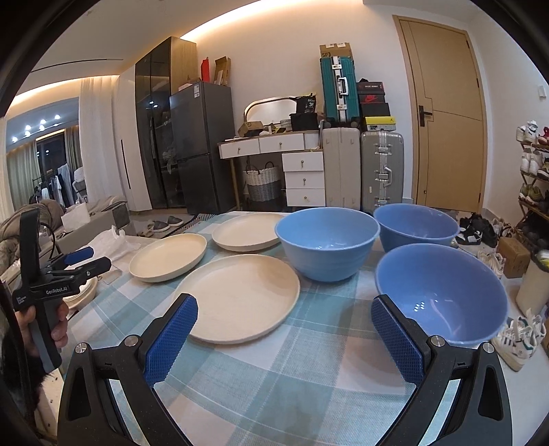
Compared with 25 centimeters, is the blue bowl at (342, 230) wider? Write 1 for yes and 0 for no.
0
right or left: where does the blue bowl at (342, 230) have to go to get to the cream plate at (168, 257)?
left
